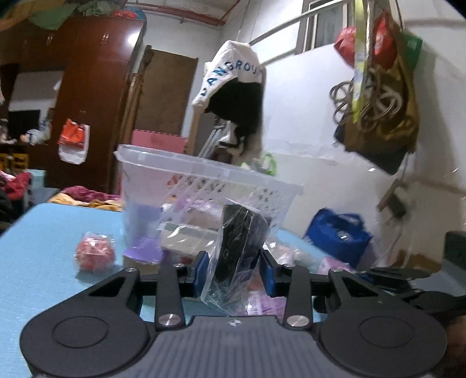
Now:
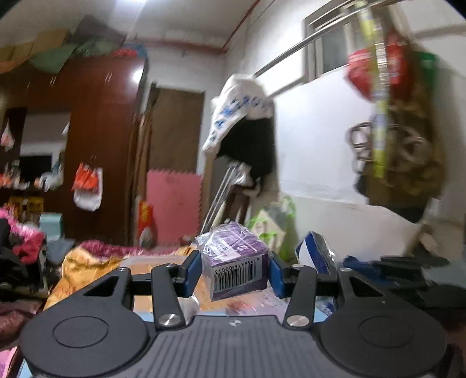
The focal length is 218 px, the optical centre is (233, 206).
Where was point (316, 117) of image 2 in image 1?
[304, 84]
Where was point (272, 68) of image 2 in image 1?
[267, 39]
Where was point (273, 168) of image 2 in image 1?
[258, 129]
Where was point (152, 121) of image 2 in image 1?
[143, 83]
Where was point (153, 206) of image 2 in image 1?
hidden
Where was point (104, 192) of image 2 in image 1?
[89, 147]
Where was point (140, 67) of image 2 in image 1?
[138, 29]
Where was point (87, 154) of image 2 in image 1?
[76, 110]
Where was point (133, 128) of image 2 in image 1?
[124, 86]
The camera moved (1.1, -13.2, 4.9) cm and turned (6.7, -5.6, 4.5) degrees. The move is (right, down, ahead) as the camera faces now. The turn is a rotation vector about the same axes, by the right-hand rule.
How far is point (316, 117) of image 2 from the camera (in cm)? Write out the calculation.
In image 1: (304, 84)
Lens distortion: too large to triangulate
Depth by eye: about 103.6 cm
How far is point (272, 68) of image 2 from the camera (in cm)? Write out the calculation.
In image 1: (267, 39)
Lens distortion: too large to triangulate
Depth by eye: about 145.6 cm
